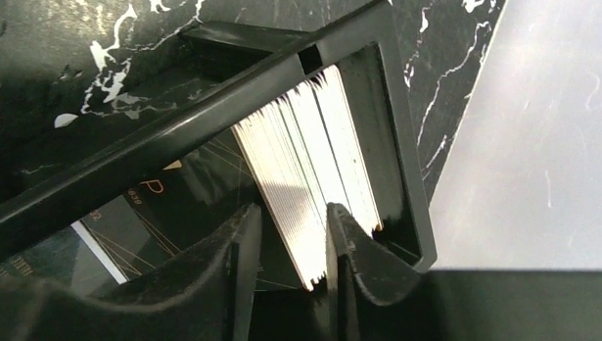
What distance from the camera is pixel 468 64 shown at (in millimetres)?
292

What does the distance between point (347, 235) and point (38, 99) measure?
0.119 m

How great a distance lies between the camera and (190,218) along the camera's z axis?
0.167 m

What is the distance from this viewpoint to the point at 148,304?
0.067 meters

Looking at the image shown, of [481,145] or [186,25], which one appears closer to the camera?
[186,25]

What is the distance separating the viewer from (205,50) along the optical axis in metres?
0.169

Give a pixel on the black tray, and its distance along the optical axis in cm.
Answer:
(192,122), 10.6 cm

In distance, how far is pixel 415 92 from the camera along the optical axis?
0.268 meters

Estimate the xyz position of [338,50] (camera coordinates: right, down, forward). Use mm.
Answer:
(11, -35, 125)

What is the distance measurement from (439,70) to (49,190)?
245mm

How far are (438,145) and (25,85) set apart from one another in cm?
24.7

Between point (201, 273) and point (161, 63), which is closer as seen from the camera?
point (201, 273)

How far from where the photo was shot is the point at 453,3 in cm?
26.4

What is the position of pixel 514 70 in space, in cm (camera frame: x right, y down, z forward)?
(16.6, -7.8, 32.3)

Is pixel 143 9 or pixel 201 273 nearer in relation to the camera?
pixel 201 273

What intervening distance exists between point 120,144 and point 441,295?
0.279ft

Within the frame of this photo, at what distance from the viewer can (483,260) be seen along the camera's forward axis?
0.324m

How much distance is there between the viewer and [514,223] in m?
0.310
